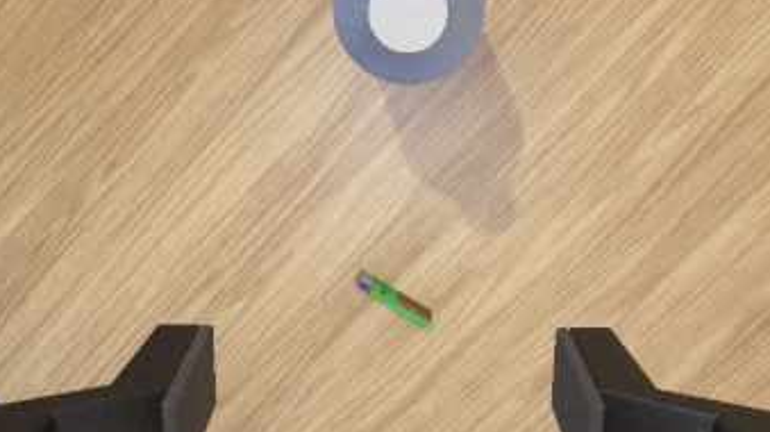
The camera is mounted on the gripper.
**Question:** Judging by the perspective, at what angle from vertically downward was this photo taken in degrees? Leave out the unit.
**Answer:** 16

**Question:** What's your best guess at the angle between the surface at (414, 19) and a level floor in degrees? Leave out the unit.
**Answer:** 0

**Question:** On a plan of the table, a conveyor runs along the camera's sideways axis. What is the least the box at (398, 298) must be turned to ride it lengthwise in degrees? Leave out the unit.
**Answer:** 32

